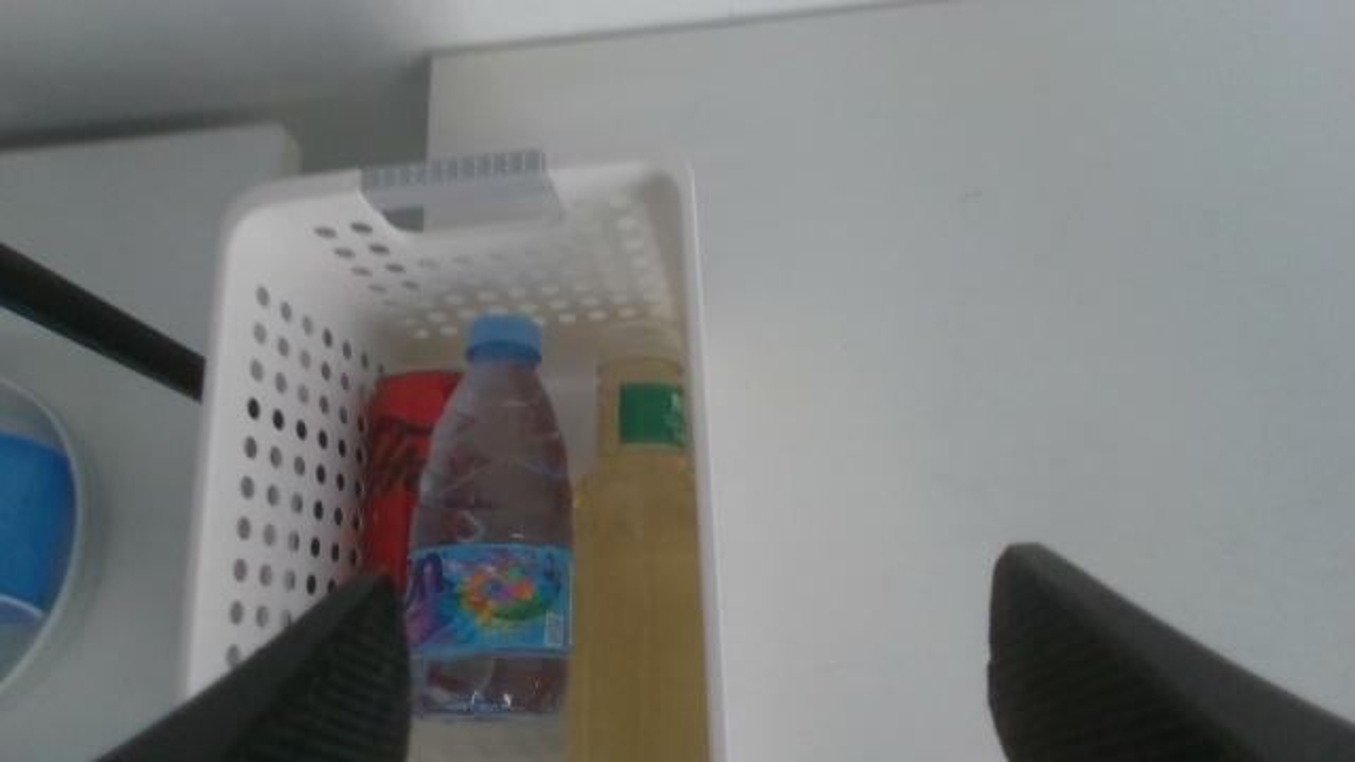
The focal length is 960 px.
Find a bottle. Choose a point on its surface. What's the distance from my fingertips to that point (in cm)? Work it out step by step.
Where the fingertips would meet: at (718, 615), depth ≈ 11.9 cm
Bottle: at (488, 589), depth ≈ 33.9 cm
Forward = object depth - fingertip depth = 33.9 - 11.9 = 22.0 cm
Right of the fingertips ≈ -7.4 cm
Down from the fingertips ≈ 4.4 cm
Total distance = sqrt(forward^2 + right^2 + down^2) = sqrt(22.0^2 + (-7.4)^2 + 4.4^2) = 23.6 cm
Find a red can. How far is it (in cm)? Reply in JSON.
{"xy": [411, 394], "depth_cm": 43.3}
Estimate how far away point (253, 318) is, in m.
0.36
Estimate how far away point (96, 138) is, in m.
0.61
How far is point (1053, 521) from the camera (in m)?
0.42
